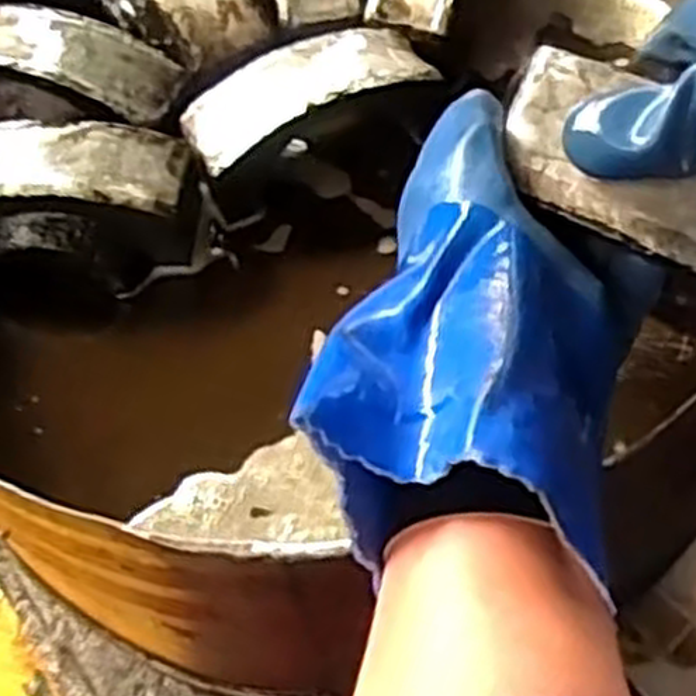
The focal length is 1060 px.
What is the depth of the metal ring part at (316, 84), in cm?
67.3
